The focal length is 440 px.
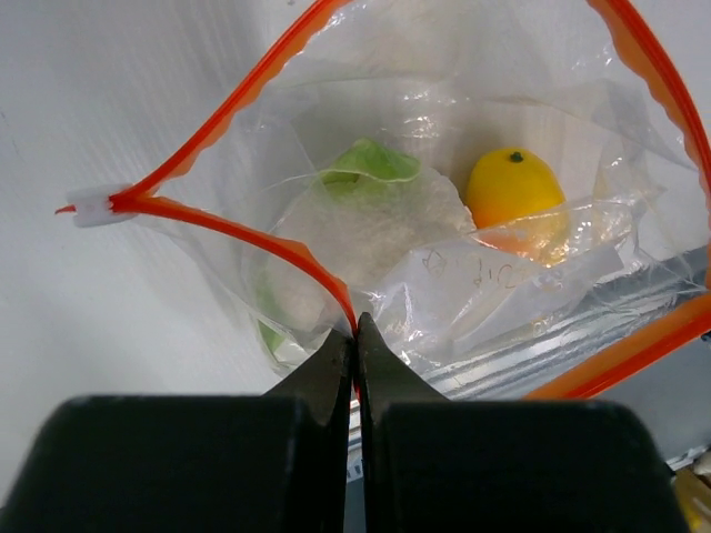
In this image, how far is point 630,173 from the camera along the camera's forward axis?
31.4cm

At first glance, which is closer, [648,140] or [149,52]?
[149,52]

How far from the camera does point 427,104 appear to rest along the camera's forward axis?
0.233 m

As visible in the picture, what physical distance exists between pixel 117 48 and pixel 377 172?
0.127 meters

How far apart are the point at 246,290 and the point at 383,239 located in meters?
0.089

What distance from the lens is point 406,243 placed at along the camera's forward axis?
23.2 centimetres

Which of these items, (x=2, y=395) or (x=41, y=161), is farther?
(x=2, y=395)

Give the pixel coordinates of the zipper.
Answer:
[240, 232]

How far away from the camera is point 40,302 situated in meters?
0.228

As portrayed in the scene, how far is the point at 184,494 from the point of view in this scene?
0.029 metres

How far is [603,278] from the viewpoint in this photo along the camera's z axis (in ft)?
1.248

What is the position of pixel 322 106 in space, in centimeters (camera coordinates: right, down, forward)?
(-1.8, -8.2, 21.6)

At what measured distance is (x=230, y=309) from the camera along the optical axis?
27.1cm

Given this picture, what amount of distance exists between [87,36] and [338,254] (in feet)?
0.465

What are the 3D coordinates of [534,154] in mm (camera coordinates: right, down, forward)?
(112, -73, 275)

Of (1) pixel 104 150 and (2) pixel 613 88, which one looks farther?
(2) pixel 613 88

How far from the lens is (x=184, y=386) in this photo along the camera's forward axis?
0.298m

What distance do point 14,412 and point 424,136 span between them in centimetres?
29.8
